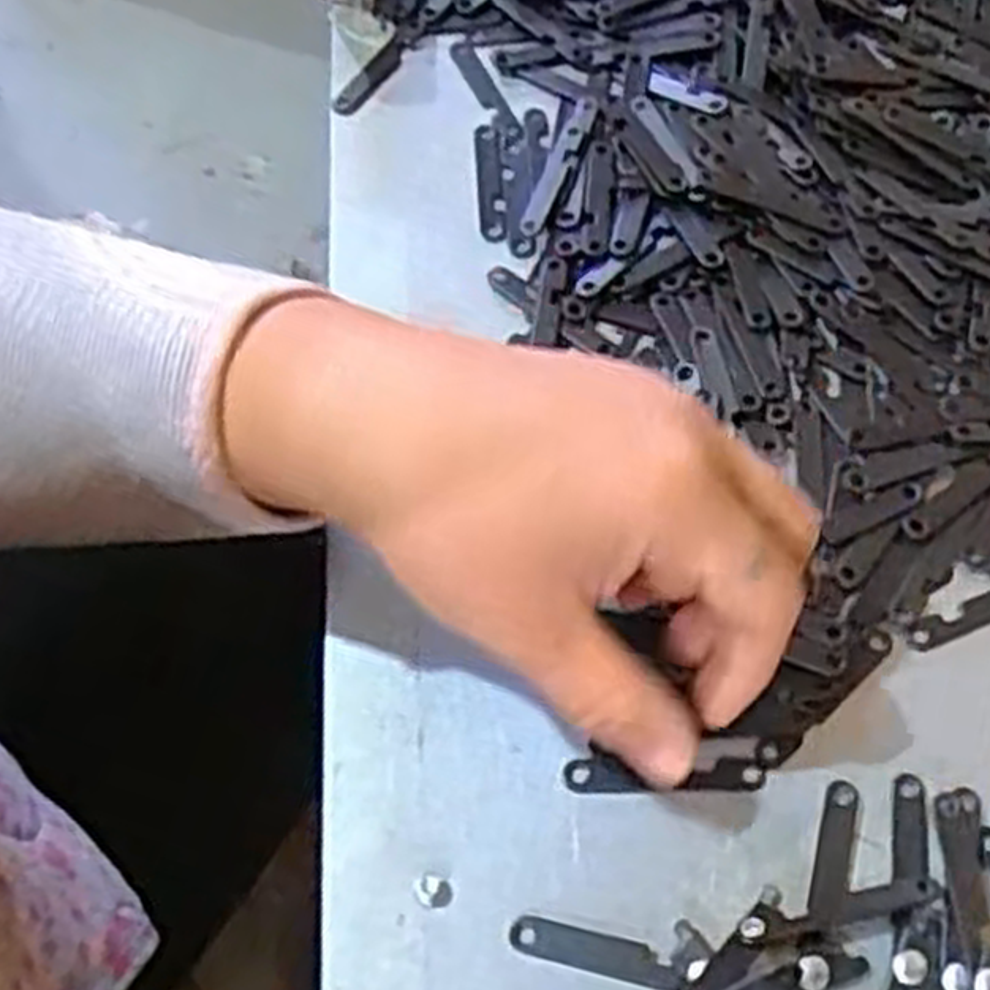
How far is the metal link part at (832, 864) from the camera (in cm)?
32.1
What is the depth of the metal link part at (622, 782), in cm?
33.3
